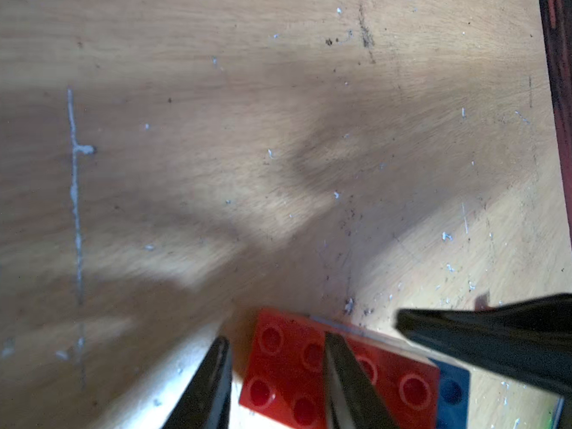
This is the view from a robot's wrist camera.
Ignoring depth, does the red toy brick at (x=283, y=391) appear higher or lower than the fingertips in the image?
lower
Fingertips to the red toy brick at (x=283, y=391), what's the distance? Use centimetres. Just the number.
2.0
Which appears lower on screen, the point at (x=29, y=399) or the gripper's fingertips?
the point at (x=29, y=399)
